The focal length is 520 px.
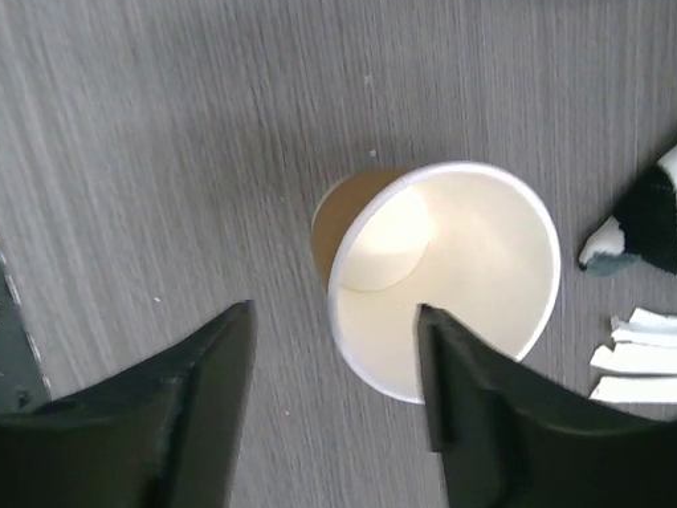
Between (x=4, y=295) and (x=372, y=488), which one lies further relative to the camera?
(x=372, y=488)

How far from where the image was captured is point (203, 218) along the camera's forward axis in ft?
0.792

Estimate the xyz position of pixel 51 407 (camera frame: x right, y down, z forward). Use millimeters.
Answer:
(-42, 22, 75)

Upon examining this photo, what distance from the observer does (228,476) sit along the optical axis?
12.5 cm

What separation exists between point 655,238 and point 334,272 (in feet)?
0.686

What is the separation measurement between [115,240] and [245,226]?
5.8 centimetres

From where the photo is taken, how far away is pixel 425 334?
142 millimetres

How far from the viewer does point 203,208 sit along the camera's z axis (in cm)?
24.0

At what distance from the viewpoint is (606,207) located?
0.985 feet

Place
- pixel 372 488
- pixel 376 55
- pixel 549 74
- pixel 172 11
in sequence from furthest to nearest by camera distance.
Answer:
pixel 372 488 > pixel 549 74 > pixel 376 55 > pixel 172 11

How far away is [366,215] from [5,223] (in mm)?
160

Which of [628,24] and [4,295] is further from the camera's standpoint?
[628,24]

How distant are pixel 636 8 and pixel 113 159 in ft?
0.902

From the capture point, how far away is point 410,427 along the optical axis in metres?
0.306

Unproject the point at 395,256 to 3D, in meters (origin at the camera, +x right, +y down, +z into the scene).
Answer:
(0.029, 0.001, 0.267)

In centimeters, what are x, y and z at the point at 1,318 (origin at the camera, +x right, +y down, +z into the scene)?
(-15.3, 3.0, 23.6)

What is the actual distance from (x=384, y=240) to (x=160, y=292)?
0.366 ft

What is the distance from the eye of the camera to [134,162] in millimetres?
228

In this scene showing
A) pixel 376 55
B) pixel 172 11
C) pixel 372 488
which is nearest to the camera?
pixel 172 11

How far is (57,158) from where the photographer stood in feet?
0.719

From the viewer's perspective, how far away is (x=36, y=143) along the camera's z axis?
8.49 inches

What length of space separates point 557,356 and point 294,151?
20.7 centimetres

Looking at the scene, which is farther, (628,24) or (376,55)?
(628,24)
